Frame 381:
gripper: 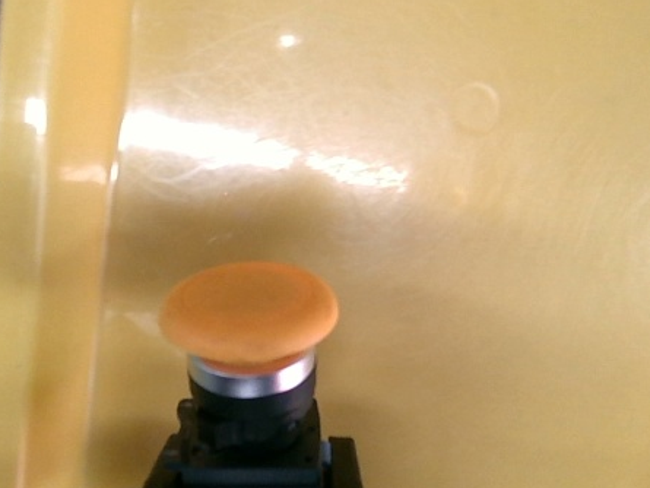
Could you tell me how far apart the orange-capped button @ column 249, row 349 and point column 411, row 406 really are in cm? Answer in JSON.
{"answer_cm": 9.2}
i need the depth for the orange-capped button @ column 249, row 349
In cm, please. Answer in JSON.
{"answer_cm": 11.7}
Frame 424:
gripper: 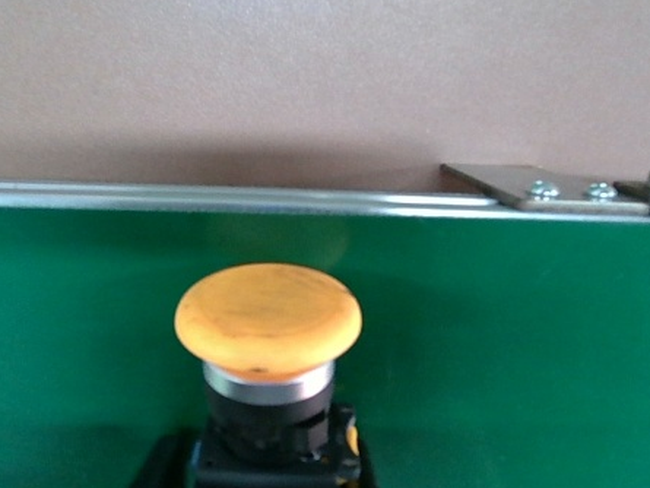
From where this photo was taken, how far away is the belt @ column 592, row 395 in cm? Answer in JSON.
{"answer_cm": 14.8}
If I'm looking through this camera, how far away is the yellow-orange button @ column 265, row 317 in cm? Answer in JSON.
{"answer_cm": 11.9}
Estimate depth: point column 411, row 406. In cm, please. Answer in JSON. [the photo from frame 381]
{"answer_cm": 18.9}
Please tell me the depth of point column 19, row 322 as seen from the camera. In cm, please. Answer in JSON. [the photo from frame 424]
{"answer_cm": 13.5}
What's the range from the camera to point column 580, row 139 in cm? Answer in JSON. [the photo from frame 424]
{"answer_cm": 20.0}
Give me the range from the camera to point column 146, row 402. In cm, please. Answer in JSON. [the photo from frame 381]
{"answer_cm": 17.7}
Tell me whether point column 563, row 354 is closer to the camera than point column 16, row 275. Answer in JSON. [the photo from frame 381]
{"answer": false}
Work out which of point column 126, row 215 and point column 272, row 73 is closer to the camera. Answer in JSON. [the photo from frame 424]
{"answer": "point column 126, row 215"}
